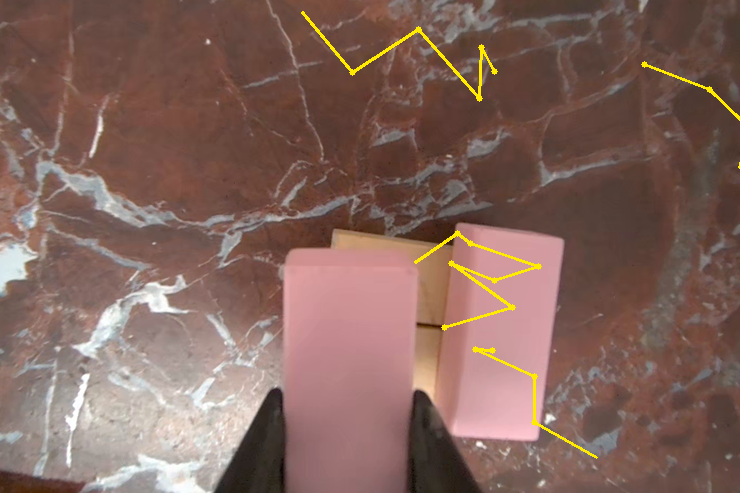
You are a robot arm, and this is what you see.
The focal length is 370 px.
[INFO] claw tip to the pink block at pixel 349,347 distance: 2.2 centimetres
